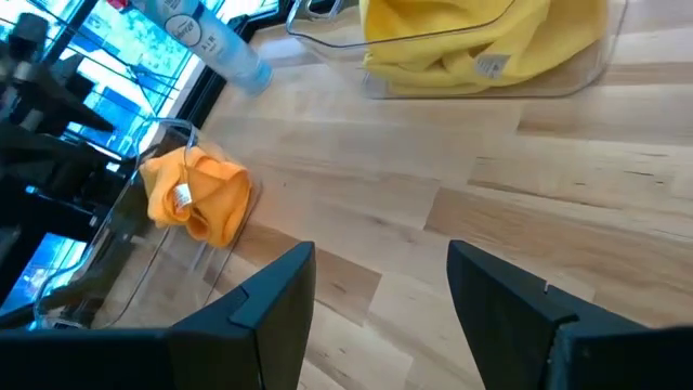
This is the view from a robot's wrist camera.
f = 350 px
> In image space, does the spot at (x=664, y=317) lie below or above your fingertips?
below
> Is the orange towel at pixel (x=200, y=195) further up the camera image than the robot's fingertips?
yes
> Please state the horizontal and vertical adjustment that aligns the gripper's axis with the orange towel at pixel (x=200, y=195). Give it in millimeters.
169 left; 71 down
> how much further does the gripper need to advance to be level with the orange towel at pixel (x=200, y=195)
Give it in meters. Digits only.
0.244
